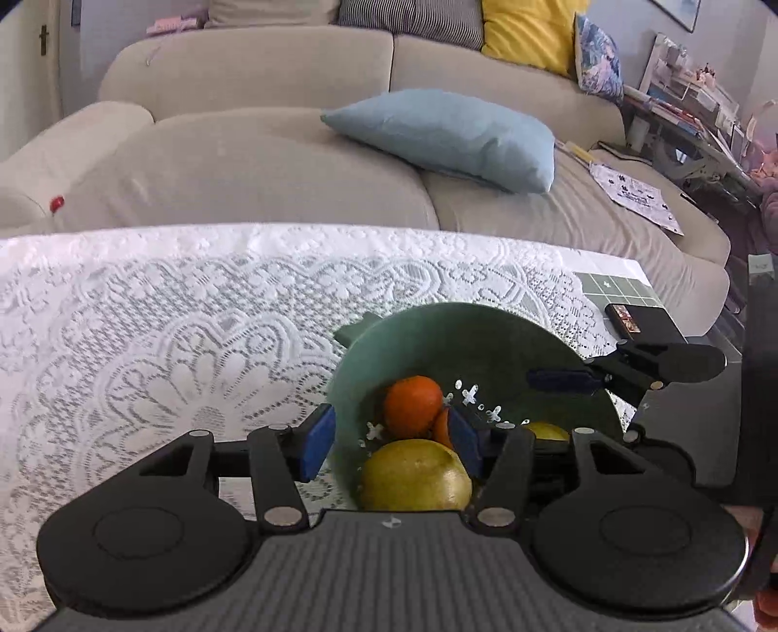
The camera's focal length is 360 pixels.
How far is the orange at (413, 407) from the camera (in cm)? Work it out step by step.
True size ≈ 4.2 cm
Endpoints: (382, 407), (442, 407)
Apparent size = 442 − 382 = 60 px
Depth = focal length × true size / apparent size = 360 × 4.2 / 60 = 25.2 cm
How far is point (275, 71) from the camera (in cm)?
85.0
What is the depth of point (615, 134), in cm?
112.4
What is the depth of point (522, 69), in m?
0.966
